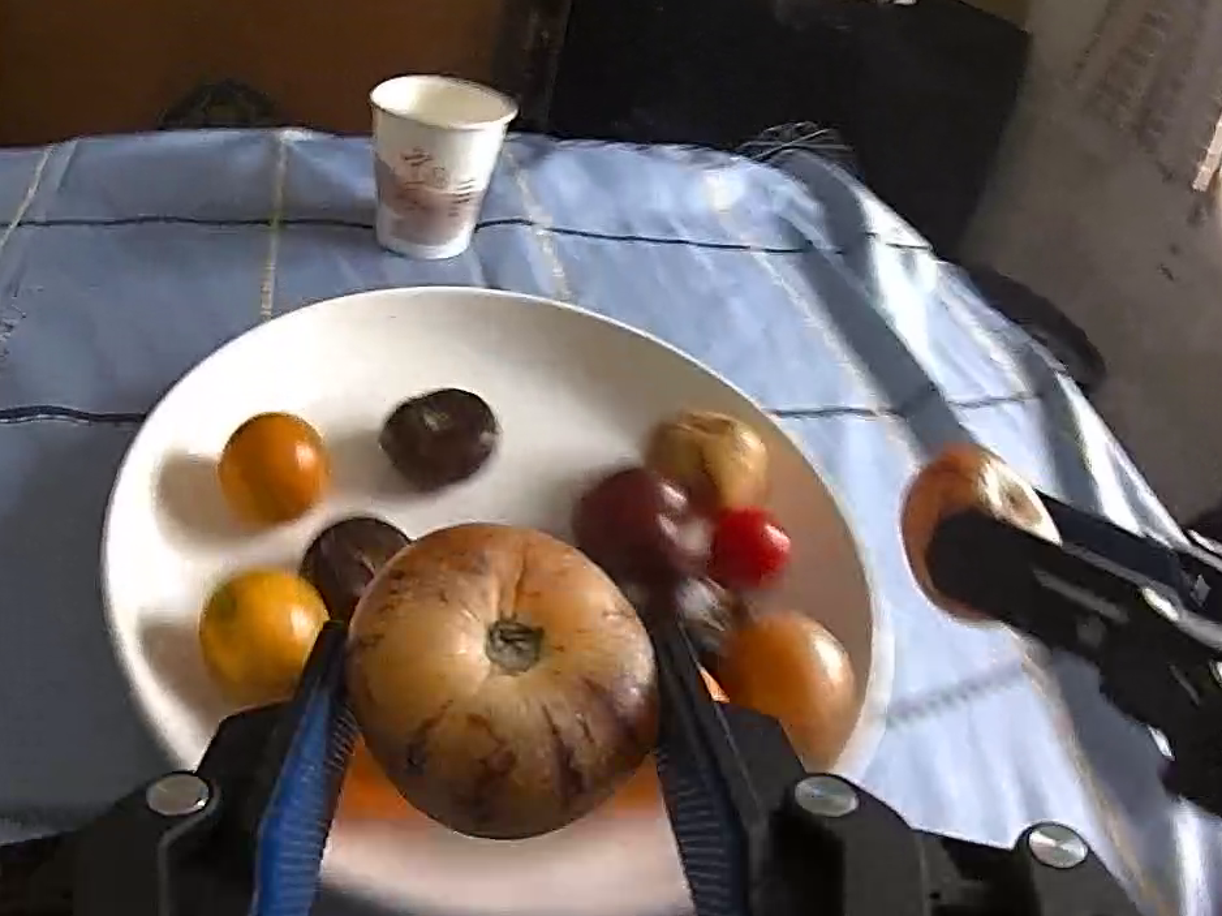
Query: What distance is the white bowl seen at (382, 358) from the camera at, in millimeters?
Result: 322mm.
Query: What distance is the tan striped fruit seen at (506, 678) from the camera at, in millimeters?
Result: 100mm.
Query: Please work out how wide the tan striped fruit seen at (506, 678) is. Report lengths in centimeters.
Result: 4.2cm.
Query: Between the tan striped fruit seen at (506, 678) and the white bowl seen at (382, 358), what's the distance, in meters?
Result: 0.236m.
